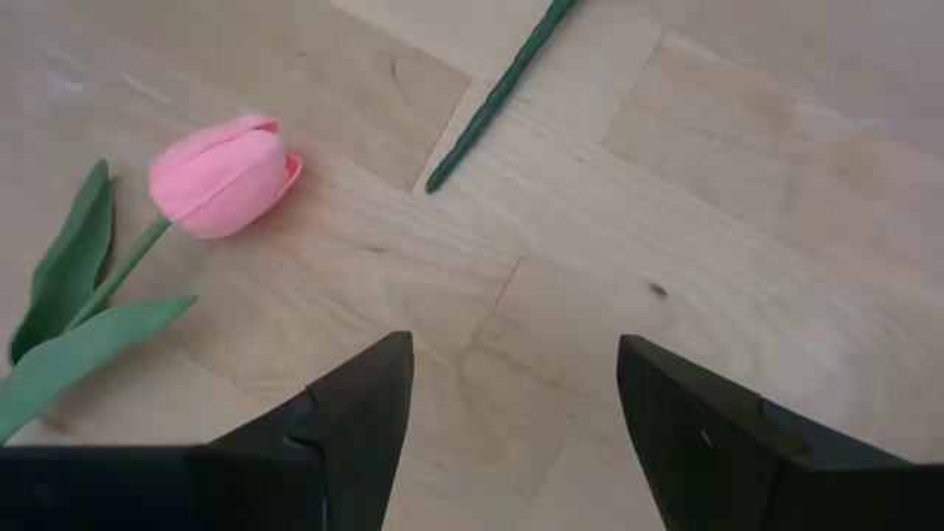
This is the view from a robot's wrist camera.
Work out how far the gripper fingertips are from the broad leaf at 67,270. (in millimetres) 169 millimetres
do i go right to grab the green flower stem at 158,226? no
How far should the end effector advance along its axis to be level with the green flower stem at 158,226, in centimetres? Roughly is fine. 6 centimetres
